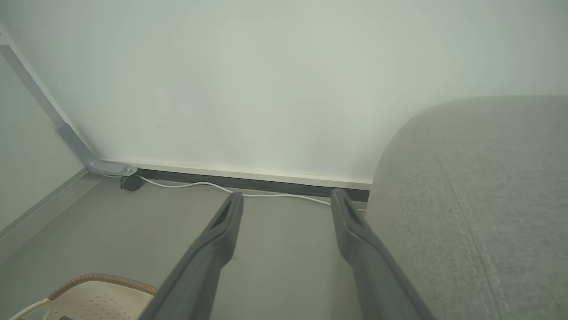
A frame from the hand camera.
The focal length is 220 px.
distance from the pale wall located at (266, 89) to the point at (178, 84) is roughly 22.3 cm
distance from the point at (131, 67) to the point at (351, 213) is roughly 65.5 cm
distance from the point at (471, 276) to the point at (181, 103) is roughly 62.6 cm
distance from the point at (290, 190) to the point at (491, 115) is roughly 49.5 cm
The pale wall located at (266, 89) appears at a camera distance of 47.8 cm.
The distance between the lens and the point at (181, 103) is 56.1 cm.
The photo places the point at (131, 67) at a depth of 52.5 cm.
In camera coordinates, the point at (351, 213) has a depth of 9.2 cm.
